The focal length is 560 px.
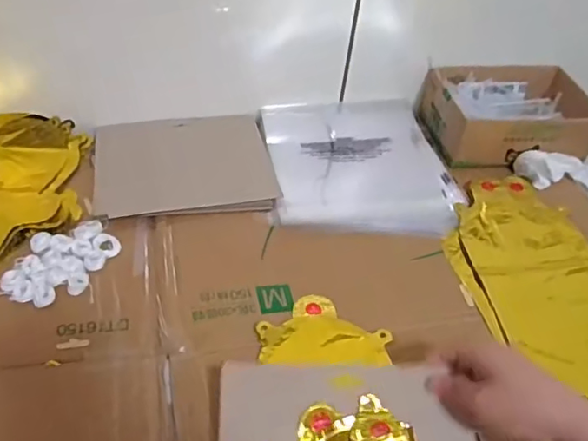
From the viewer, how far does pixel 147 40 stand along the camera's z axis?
2.202ft

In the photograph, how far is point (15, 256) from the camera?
21.33 inches

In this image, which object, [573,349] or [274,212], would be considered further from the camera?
[274,212]

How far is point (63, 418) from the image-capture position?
0.444m

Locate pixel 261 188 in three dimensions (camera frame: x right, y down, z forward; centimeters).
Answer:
(-3.7, -3.6, 64.6)

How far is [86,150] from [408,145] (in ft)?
1.336

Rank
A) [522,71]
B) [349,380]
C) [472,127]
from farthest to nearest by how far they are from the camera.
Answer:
[522,71] → [472,127] → [349,380]

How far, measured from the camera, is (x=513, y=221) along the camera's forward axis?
0.648 meters

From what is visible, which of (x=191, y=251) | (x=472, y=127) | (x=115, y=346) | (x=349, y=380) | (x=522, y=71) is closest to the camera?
(x=349, y=380)

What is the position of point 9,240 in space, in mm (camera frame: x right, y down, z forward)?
(-288, 20, 555)

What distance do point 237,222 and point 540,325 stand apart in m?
0.317

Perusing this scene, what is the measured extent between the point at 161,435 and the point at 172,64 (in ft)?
1.458

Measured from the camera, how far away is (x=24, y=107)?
0.667m

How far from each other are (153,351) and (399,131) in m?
0.442

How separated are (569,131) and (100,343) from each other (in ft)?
1.907

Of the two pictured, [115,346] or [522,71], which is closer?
[115,346]

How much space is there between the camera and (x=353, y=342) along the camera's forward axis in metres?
0.515

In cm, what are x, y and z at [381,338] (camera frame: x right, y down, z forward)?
(8.0, 10.7, 52.0)

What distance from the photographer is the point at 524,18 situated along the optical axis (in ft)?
4.153

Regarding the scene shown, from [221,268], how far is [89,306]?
0.428 ft

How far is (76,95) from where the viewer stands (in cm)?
67.8

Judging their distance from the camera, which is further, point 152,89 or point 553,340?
point 152,89

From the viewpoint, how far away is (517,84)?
0.788 meters
